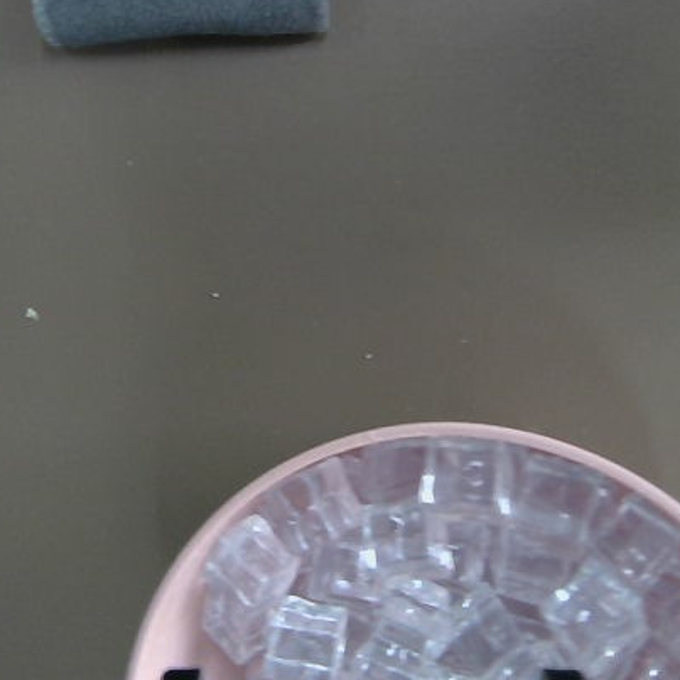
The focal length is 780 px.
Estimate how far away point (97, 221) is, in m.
0.348
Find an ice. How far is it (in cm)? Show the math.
Location: (640, 540)
Edges: (619, 567), (662, 515)
Size in pixels = √((662 - 619)² + (567 - 515)²) = 67 px
Real size ≈ 2.3 cm
Distance from the camera = focal length × real size / size in pixels = 780 × 2.3 / 67 = 26.8 cm
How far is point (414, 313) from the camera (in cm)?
32.7
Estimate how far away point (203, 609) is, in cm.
26.9
